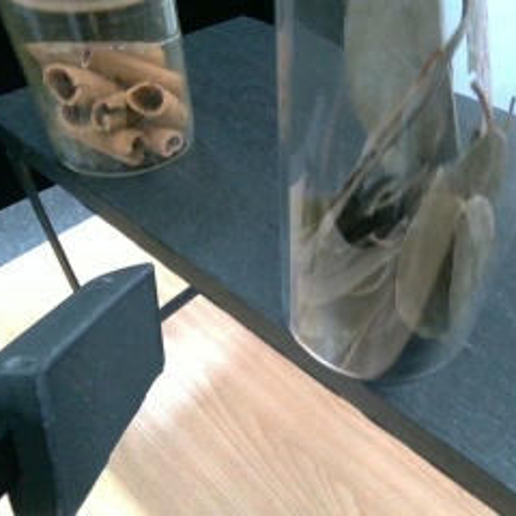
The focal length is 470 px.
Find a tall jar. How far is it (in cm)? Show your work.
Pixel: (97, 48)
Endpoints: (32, 92), (184, 71)
Apparent size = sqrt((184 - 32)^2 + (92 - 71)^2) = 153 px
True size ≈ 6.0 cm
Distance from the camera = focal length * true size / apparent size = 470 * 6.0 / 153 = 18.4 cm
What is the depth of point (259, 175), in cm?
21.0
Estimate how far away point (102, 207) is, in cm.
19.9
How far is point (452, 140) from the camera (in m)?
0.090
